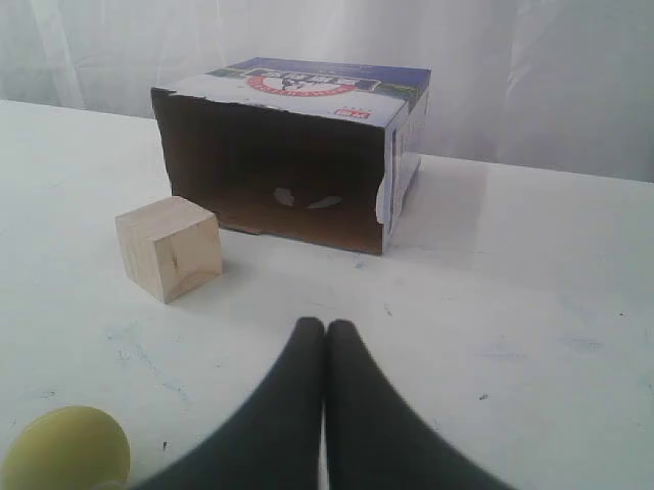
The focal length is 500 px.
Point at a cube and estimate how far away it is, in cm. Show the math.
Location: (169, 248)
Edges: (123, 265), (219, 232)
Size in pixels = √((219 - 123)² + (265 - 232)²) = 102 px
Physical size ≈ 9.0 cm
Distance from the camera = focal length × physical size / size in pixels = 500 × 9.0 / 102 = 44.1 cm
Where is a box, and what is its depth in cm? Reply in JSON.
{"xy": [297, 153], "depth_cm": 69.4}
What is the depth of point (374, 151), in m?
0.449
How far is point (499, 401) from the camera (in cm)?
33.8
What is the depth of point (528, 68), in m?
0.694
